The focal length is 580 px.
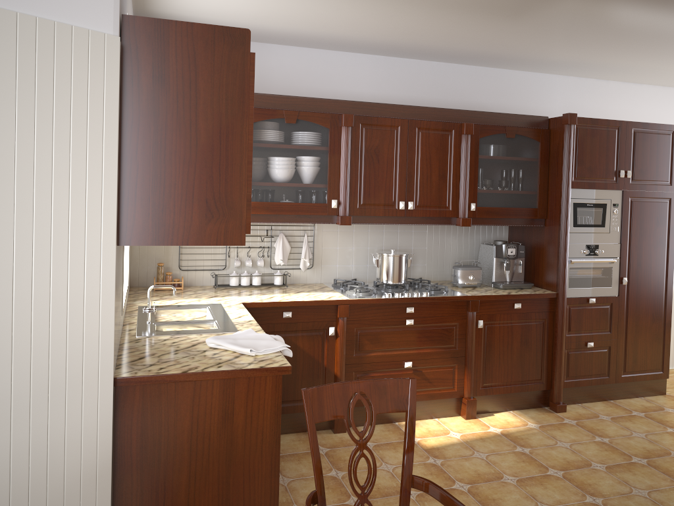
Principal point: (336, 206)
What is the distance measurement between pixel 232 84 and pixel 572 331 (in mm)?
3131

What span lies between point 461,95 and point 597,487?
2.71m

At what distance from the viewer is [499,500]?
9.18 feet

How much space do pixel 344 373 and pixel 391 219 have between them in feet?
3.31

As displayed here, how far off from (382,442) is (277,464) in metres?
1.41

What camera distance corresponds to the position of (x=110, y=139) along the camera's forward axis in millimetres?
1873

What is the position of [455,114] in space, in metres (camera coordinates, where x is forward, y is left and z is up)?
(3.89, -0.79, 0.61)

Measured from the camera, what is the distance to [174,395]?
203 cm

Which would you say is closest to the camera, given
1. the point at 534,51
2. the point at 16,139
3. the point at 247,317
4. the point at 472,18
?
the point at 16,139

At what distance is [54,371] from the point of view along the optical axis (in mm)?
1763

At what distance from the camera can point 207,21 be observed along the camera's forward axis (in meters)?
3.45

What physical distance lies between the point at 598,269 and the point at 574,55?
1.51m

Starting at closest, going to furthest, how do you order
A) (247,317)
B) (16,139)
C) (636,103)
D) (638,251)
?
(16,139), (247,317), (638,251), (636,103)

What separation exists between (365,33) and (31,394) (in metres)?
2.71

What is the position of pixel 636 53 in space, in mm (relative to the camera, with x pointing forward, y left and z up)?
(3904, -2007, 1024)

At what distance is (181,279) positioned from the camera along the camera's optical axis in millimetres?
3698

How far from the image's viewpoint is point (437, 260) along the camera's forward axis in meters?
4.38

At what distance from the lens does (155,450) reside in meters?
2.02

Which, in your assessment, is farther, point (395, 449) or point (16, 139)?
point (395, 449)

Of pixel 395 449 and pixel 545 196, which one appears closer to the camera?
pixel 395 449

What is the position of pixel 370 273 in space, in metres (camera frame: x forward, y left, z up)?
(4.22, -0.25, -0.48)

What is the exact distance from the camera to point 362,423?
363 centimetres

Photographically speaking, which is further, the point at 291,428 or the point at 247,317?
the point at 291,428
